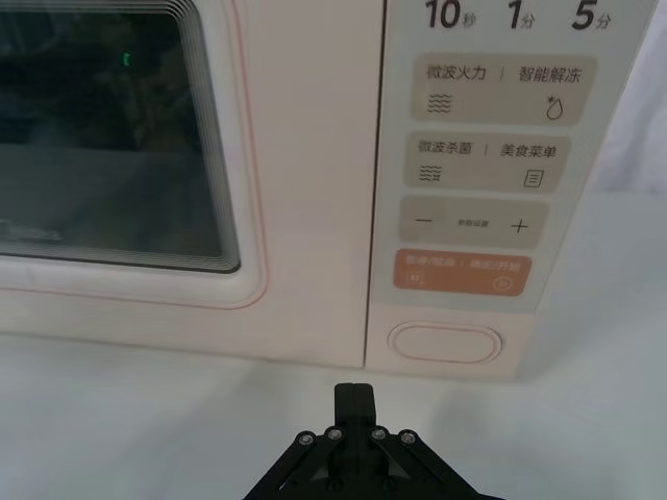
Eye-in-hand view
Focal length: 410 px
front-most of the button at (x=446, y=342), the spot at pixel (x=576, y=200): The spot at pixel (x=576, y=200)
front-most of the spot at pixel (x=258, y=42), the spot at pixel (x=371, y=350): The spot at pixel (x=258, y=42)
front-most of the spot at pixel (x=647, y=243), the spot at pixel (x=238, y=405): The spot at pixel (x=238, y=405)
